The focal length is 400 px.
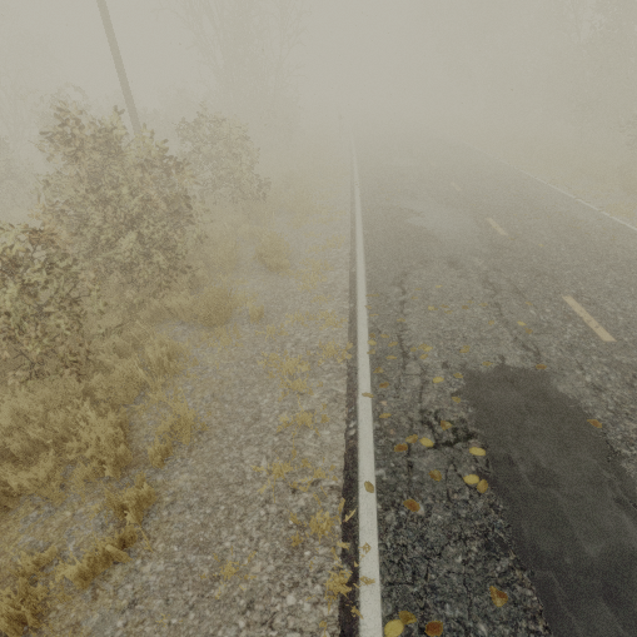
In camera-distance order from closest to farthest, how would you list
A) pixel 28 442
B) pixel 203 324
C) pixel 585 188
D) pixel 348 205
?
pixel 28 442 → pixel 203 324 → pixel 348 205 → pixel 585 188

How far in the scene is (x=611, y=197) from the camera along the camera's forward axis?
14.0 metres

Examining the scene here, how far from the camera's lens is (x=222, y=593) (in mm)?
3263

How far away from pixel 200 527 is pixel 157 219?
6.43 m

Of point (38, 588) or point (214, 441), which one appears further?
point (214, 441)

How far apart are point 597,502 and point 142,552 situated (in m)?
4.27

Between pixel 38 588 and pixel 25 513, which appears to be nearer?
pixel 38 588

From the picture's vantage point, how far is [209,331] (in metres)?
7.21

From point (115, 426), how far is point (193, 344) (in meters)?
2.17

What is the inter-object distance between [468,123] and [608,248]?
104ft

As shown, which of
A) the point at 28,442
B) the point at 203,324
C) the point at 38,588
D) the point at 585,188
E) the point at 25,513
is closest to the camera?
the point at 38,588

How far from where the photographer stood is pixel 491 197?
44.3 feet

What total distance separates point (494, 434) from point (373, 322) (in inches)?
117

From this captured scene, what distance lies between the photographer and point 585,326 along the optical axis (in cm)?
614

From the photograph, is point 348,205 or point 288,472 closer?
point 288,472

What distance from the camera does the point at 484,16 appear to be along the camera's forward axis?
104 feet

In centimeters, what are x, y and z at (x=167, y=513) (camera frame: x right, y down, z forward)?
(-153, 199, 399)

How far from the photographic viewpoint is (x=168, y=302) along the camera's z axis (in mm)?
7270

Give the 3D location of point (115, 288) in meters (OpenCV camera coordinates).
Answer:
(-3.87, -0.54, 7.92)

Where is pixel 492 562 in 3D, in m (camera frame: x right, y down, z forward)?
(1.45, 2.04, 3.12)
